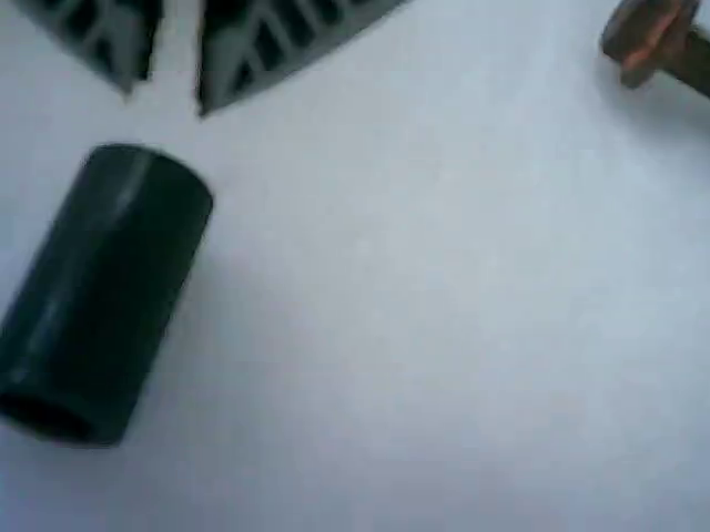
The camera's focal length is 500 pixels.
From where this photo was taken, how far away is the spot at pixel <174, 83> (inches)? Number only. 6.5
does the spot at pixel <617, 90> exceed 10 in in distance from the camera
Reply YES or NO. NO
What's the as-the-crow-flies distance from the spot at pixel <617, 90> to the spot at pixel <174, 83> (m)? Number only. 0.141
